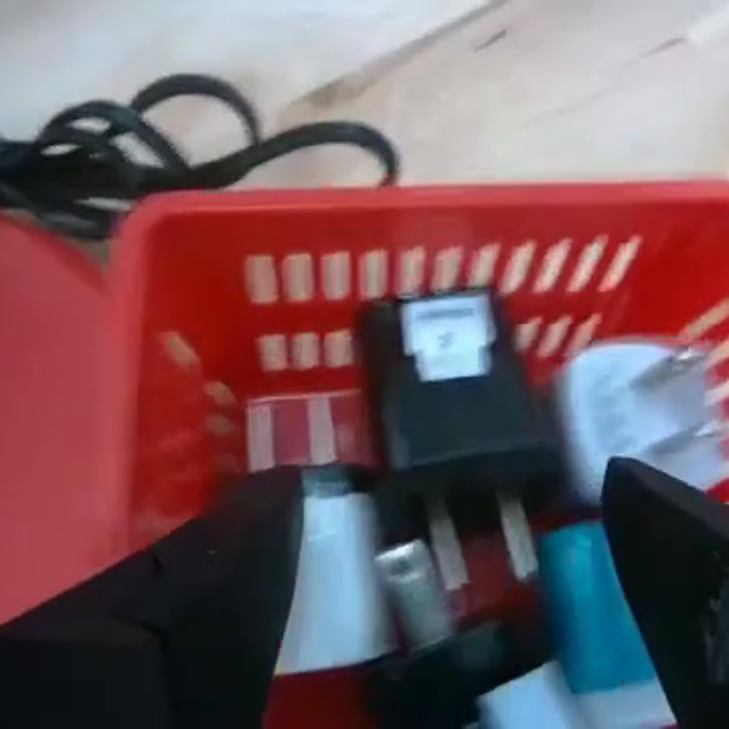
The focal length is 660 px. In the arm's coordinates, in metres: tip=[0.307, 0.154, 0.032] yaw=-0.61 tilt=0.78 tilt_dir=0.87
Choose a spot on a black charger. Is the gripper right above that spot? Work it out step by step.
Black charger: pixel (454, 395)
Where the gripper would land: (460, 487)
Gap right in the picture ≈ -0.001 m
Gap up in the picture ≈ 0.015 m
Picture right, in the arm's axes = (cos(yaw), sin(yaw)) = (cos(-0.61), sin(-0.61)) = (0.820, -0.573)
Picture up, in the arm's axes = (-sin(yaw), cos(yaw)) = (0.573, 0.820)
Move = gap right * picture right + gap up * picture up = -0.001 * (0.820, -0.573) + 0.015 * (0.573, 0.820) = (0.008, 0.013) m
Goal = tip + move = (0.307, 0.154) + (0.008, 0.013) = (0.315, 0.167) m
Distance to move = sqrt(0.008^2 + 0.013^2) = 0.015 m
Lined up (within 0.02 m)? 0.015 < 0.02, so yes
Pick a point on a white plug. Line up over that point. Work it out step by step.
White plug: pixel (628, 414)
Where the gripper would land: (460, 487)
Gap right in the picture ≈ 0.031 m
Gap up in the picture ≈ 0.013 m
Picture right, in the arm's axes = (cos(yaw), sin(yaw)) = (cos(-0.61), sin(-0.61)) = (0.820, -0.573)
Picture up, in the arm's axes = (-sin(yaw), cos(yaw)) = (0.573, 0.820)
Move = gap right * picture right + gap up * picture up = 0.031 * (0.820, -0.573) + 0.013 * (0.573, 0.820) = (0.033, -0.007) m
Goal = tip + move = (0.307, 0.154) + (0.033, -0.007) = (0.340, 0.147) m
Distance to move = sqrt(0.033^2 + (-0.007)^2) = 0.034 m
Lined up before moving (within 0.02 m)? 0.034 >= 0.02, so no
